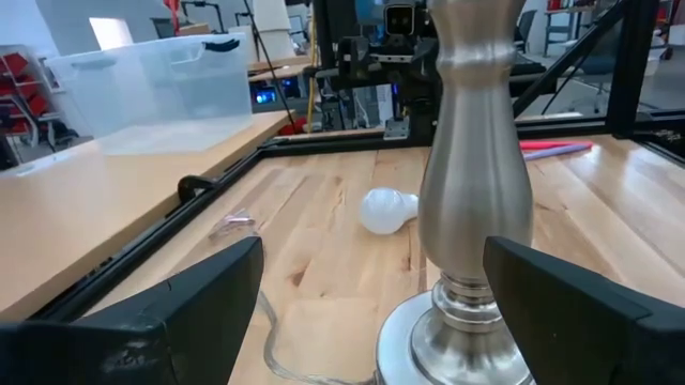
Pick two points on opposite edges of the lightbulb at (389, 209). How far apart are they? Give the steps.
Real span ≈ 5.4 cm
Opposite edges: (389, 188), (389, 233)
Span in pixels = 233 − 188 = 45 px
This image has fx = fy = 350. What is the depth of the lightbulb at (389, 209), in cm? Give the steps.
Depth = focal length × real span ÷ span in pixels = 350 × 5.4 ÷ 45 = 42.0 cm
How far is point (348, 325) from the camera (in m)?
0.287
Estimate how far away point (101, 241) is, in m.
0.464
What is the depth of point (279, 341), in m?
0.282
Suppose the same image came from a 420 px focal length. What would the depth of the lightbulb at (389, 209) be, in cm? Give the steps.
Depth = focal length × real span ÷ span in pixels = 420 × 5.4 ÷ 45 = 50.4 cm
